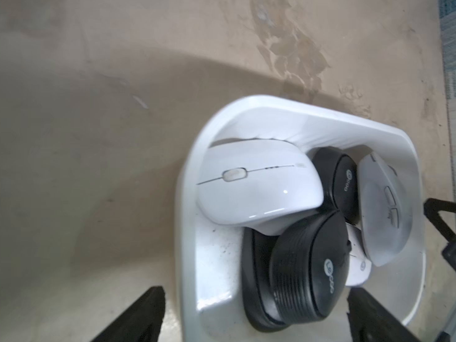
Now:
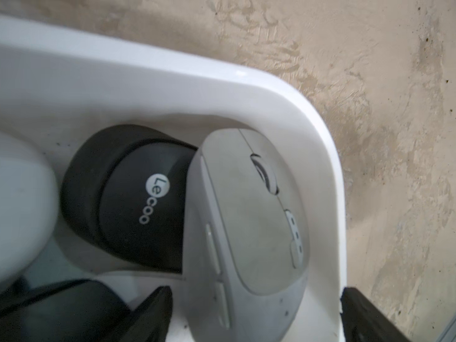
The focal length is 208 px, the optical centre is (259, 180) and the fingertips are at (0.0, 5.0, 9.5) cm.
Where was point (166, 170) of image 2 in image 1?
[350, 168]
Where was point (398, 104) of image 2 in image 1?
[416, 140]
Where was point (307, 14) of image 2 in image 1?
[373, 90]
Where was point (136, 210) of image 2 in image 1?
[343, 185]
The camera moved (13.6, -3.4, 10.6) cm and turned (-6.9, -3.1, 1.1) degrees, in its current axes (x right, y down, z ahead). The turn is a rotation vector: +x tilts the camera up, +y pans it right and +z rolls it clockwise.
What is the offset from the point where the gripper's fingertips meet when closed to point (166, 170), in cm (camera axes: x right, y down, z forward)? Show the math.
Same point in image 1: (350, 168)
Lens distortion: small
Corrected for the turn = (350, 168) rotated by (6.9, 3.1, -1.1) degrees = (365, 140)
Parallax in x = 365 - 166 = 199 px
Pixels from centre = 365 - 259 = 106 px
Depth = (focal length · move right - pixels from centre · move ahead) / parallax = (208 · 13.6 - 106 · 10.6) / 199 = (2828.8 - 1123.6) / 199 = 1705.2 / 199 = 8.6 cm
Right of the camera = (x - centre x) · depth / focal length = (166 - 259) · 8.6 / 208 = -3.8 cm
Down from the camera = (y - centre y) · depth / focal length = (170 - 180) · 8.6 / 208 = -0.4 cm
From the fingertips = (right, down, depth) - fingertips = (-3.8, -0.4, 8.6) - (0.0, 5.0, 9.5) = (-3.8, -5.4, -0.9) cm
Between the fingers? no
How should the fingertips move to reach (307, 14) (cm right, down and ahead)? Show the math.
Same point in image 1: (373, 90)
Lens distortion: small
Corrected for the turn = (373, 90) rotated by (6.9, 3.1, -1.1) degrees = (394, 52)
Parallax in x = 394 - 307 = 87 px
Pixels from centre = 394 - 259 = 135 px
Depth = (focal length · move right - pixels from centre · move ahead) / parallax = (208 · 13.6 - 135 · 10.6) / 87 = (2828.8 - 1431) / 87 = 1397.8 / 87 = 16.1 cm
Right of the camera ≈ 3.7 cm
Down from the camera ≈ -12.0 cm
From the fingertips = (right, down, depth) - fingertips = (3.7, -12.0, 16.1) - (0.0, 5.0, 9.5) = (3.7, -17.0, 6.6) cm
Between the fingers? no
